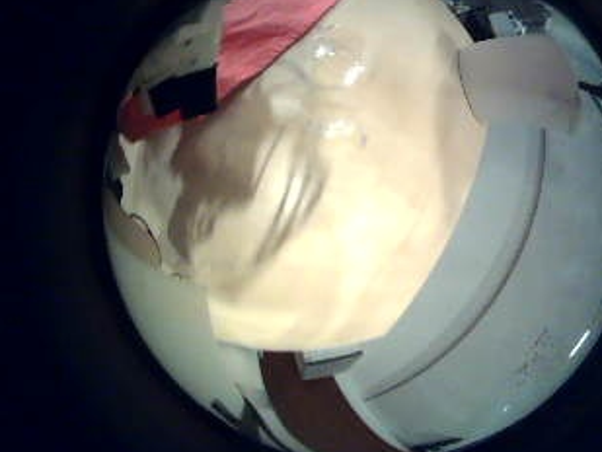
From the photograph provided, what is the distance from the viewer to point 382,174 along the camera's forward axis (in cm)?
12.5

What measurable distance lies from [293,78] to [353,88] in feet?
0.18

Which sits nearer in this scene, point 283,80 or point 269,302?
point 283,80

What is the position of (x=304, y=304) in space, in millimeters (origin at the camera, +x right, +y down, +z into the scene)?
(-2, 103, 191)

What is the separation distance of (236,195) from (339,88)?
0.412ft

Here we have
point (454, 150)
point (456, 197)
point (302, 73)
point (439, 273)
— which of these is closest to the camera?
point (302, 73)

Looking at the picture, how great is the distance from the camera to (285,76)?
0.280ft

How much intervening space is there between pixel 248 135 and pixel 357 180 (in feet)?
0.34

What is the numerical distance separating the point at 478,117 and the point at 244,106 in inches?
14.00

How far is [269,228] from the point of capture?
14.1 centimetres

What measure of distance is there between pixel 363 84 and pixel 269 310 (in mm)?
272

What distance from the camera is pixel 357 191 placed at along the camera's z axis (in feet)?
0.43

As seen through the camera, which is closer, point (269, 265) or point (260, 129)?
point (260, 129)

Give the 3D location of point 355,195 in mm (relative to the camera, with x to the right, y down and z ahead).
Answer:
(51, -29, 133)

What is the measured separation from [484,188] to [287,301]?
0.83 meters

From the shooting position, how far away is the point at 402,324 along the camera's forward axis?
2.119 ft

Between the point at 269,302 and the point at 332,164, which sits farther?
the point at 269,302

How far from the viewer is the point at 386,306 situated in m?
0.23

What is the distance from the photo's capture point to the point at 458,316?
35.2 centimetres

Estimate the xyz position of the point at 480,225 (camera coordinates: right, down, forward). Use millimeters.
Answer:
(728, 46, 305)

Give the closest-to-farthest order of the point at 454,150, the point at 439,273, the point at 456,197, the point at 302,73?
the point at 302,73 < the point at 454,150 < the point at 456,197 < the point at 439,273

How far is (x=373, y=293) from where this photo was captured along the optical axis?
205mm

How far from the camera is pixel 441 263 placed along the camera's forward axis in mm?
483
